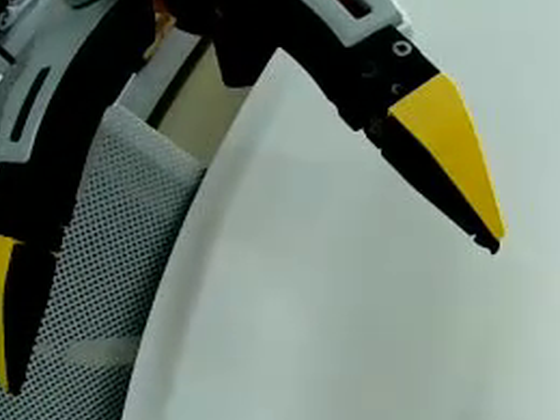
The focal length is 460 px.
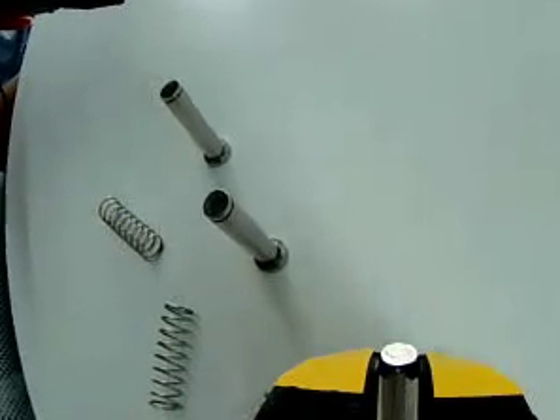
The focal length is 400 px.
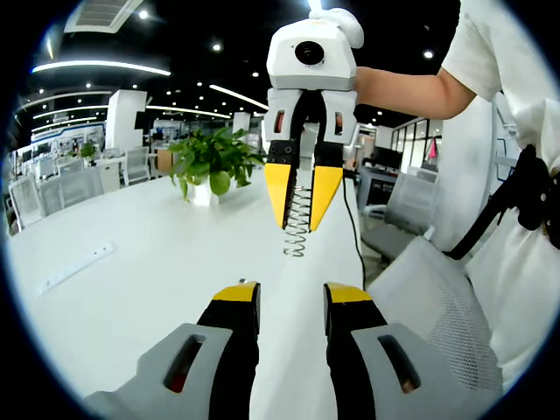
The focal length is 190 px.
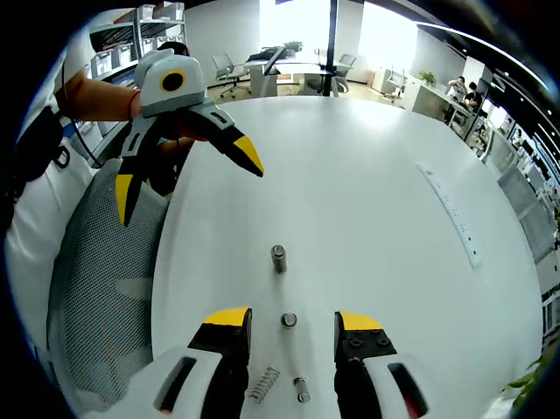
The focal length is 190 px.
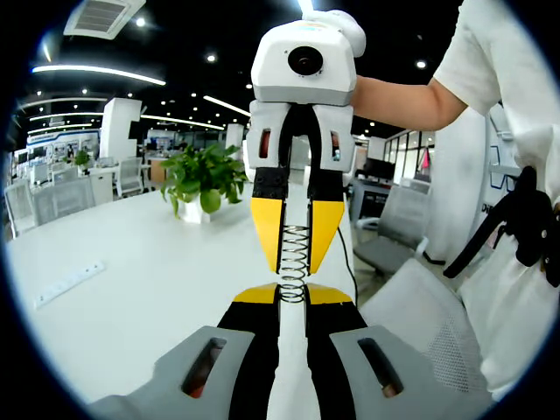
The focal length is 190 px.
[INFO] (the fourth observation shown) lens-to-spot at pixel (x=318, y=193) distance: 31.2 cm
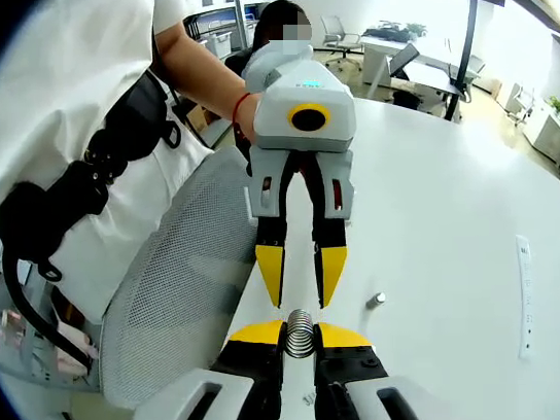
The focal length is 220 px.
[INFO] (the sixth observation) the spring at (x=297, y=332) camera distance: 9.9 cm
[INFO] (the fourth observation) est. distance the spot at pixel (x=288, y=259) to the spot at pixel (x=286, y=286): 3.9 cm
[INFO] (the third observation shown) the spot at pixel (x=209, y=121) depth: 550.2 cm
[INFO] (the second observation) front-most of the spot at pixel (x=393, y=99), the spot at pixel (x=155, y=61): the spot at pixel (x=393, y=99)
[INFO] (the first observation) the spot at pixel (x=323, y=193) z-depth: 25.9 cm
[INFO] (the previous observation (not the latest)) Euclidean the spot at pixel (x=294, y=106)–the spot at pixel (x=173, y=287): 39.7 cm
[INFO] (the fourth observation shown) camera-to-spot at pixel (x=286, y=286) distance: 22.5 cm
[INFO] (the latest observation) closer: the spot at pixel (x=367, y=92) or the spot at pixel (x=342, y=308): the spot at pixel (x=342, y=308)
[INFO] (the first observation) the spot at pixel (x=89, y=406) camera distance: 26.5 cm
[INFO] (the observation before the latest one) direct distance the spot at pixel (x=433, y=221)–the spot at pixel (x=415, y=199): 92.0 cm
